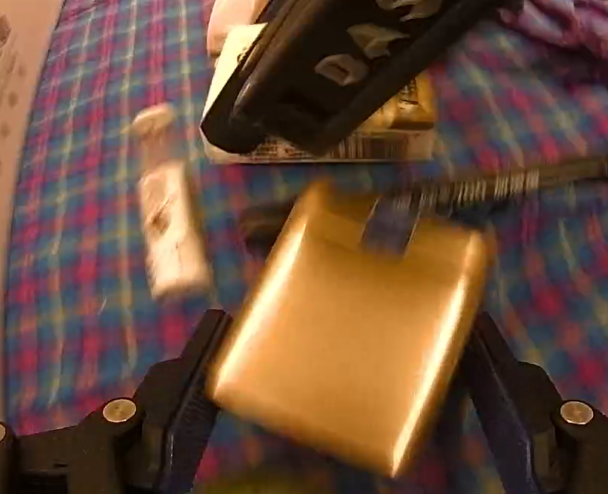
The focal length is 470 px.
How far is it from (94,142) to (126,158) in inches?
0.88

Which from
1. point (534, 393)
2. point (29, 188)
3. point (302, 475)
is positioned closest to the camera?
point (534, 393)

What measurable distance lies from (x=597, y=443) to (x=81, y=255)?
0.167 metres

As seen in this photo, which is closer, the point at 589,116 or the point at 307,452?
the point at 307,452

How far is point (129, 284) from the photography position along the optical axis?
0.502 ft

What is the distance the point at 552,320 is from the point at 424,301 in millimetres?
65

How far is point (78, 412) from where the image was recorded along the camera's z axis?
0.439 feet

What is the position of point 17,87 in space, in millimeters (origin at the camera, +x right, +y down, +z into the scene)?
(-150, -77, 197)

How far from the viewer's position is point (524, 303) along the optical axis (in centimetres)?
13.2

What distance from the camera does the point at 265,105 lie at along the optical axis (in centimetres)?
7.3

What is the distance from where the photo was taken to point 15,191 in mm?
182

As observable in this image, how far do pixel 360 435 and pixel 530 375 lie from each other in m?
0.036

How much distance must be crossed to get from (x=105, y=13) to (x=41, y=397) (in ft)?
0.711

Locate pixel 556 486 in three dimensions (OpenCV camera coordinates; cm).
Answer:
(4.0, 4.1, 6.1)

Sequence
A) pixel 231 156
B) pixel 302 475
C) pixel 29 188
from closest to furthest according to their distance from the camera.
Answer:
1. pixel 302 475
2. pixel 231 156
3. pixel 29 188

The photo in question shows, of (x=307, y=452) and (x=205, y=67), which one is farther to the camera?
(x=205, y=67)

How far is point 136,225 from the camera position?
0.537ft

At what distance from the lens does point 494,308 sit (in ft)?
0.433

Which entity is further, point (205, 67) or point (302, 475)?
point (205, 67)

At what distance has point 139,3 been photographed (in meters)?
0.236

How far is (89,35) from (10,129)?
0.077 meters

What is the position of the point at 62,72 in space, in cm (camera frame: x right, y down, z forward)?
(-13.3, -9.0, 21.5)

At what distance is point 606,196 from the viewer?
0.138 meters
